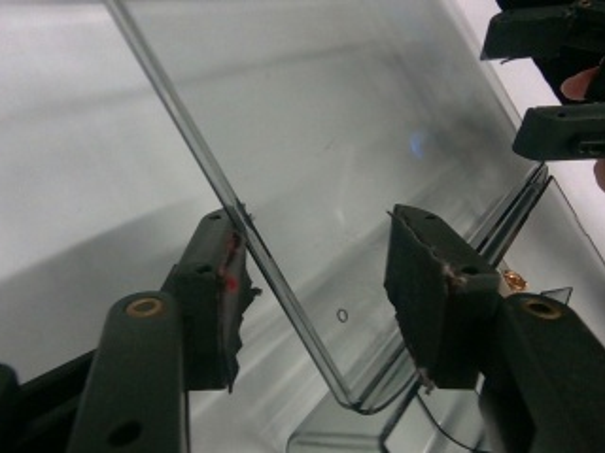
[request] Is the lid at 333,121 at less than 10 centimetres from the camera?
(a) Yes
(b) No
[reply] b
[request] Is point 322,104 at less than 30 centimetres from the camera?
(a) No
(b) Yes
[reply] b
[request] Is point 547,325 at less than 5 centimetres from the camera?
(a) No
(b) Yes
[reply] a
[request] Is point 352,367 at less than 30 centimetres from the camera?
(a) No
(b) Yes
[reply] b
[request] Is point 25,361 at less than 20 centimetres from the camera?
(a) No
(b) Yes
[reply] b
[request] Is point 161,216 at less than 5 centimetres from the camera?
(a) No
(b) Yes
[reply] a
